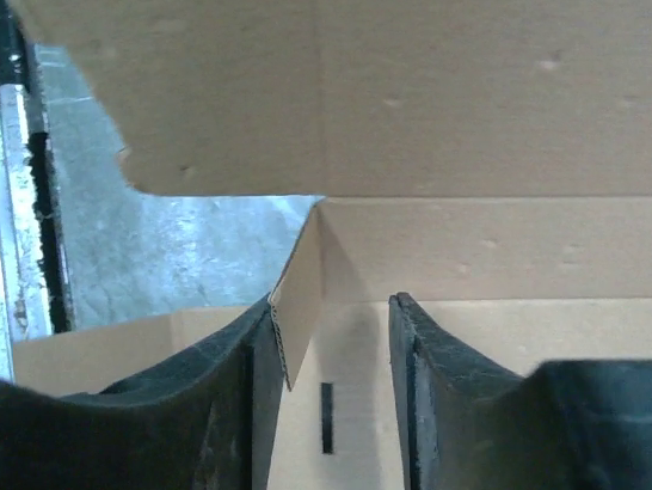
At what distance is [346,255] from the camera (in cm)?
17.6

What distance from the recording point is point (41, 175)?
0.682ft

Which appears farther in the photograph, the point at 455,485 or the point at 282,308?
the point at 282,308

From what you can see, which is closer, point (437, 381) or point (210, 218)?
point (437, 381)

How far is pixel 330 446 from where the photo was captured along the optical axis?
0.188 m

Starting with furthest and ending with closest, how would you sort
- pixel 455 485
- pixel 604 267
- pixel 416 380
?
pixel 604 267 > pixel 416 380 > pixel 455 485

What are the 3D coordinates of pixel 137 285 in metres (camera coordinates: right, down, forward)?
(-0.079, 0.017, 0.202)

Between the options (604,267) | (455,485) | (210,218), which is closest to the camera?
(455,485)

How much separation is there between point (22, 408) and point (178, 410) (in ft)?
0.108

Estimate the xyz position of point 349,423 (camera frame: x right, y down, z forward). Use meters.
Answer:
(0.009, 0.071, 0.187)

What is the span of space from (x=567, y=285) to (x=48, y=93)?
23.3 centimetres

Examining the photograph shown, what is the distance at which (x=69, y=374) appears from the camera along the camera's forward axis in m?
0.201

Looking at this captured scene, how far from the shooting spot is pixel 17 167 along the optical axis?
0.208m

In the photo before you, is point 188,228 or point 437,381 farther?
point 188,228

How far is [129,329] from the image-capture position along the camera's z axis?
201mm

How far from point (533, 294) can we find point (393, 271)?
5.7 centimetres

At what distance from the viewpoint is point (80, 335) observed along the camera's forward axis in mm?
202

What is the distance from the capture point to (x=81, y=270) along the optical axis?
20.4 centimetres

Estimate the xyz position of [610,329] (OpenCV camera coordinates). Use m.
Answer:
(0.115, 0.034, 0.181)

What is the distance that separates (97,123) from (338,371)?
147 millimetres

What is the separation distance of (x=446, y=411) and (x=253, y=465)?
2.49 inches

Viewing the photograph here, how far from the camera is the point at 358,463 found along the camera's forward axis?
18.7cm

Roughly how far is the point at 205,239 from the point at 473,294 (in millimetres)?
111
